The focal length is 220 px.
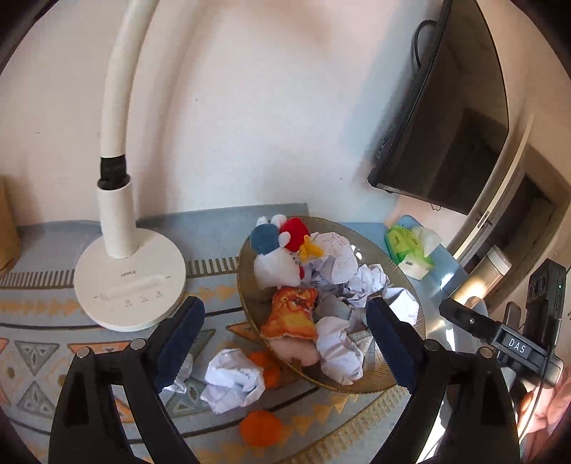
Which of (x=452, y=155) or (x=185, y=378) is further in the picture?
(x=452, y=155)

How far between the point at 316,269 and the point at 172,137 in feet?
0.837

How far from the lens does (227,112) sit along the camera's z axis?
253 millimetres

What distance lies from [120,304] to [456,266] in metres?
0.701

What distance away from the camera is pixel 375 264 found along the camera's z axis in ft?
1.098

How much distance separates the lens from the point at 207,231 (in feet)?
1.132

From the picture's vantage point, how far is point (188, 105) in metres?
0.222

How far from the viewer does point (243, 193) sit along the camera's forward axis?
0.359m

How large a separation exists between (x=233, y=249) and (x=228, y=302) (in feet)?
0.324

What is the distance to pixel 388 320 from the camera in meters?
0.086

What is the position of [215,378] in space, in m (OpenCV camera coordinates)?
(-0.065, 0.134, 0.171)

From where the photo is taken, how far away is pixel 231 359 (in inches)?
6.94

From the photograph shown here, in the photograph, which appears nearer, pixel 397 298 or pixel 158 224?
pixel 397 298

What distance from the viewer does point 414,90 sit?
234 mm

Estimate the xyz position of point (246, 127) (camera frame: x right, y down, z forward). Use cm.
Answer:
(-5.2, -15.6, 28.0)

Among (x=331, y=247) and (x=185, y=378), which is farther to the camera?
(x=331, y=247)

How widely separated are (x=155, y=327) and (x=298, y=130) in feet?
1.115
